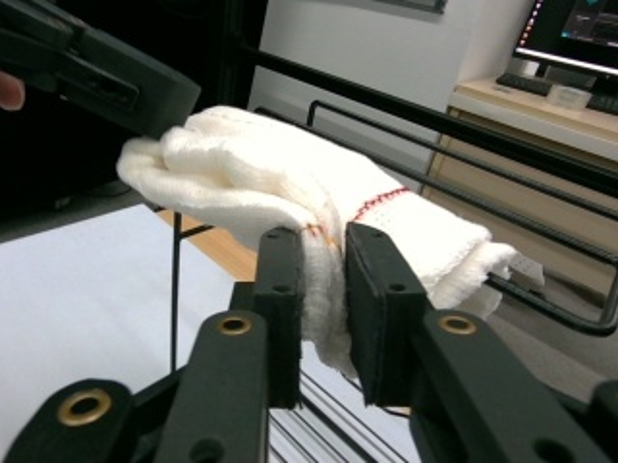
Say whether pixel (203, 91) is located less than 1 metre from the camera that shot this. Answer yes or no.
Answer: no
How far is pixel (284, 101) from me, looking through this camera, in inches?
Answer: Roughly 63.6 inches from the viewpoint.
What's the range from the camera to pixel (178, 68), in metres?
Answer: 1.470 metres.
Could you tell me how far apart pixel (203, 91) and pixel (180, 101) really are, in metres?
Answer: About 1.471 metres.
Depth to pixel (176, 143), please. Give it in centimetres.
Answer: Around 13.7 centimetres.
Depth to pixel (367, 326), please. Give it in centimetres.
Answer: Maybe 7.8 centimetres.
